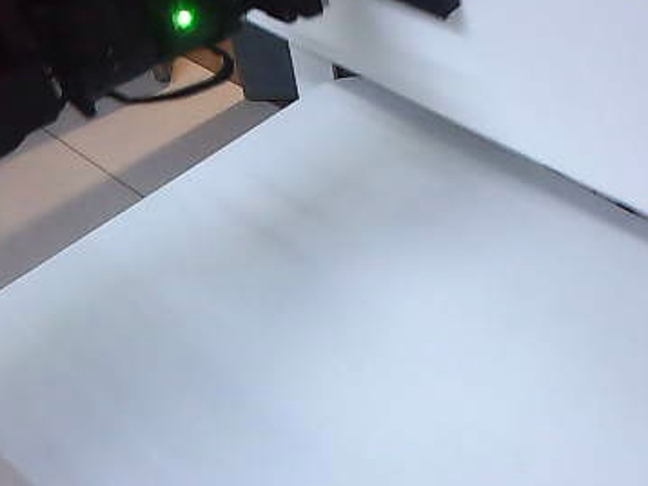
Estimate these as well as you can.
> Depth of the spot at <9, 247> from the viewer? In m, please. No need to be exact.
1.82 metres.
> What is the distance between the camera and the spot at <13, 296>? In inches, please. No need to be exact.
26 inches.
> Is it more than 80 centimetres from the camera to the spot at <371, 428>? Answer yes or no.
No.
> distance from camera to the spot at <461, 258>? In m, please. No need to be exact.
0.63 metres.
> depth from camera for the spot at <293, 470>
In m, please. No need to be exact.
0.53 metres.
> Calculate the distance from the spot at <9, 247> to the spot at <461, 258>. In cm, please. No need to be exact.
142 centimetres.
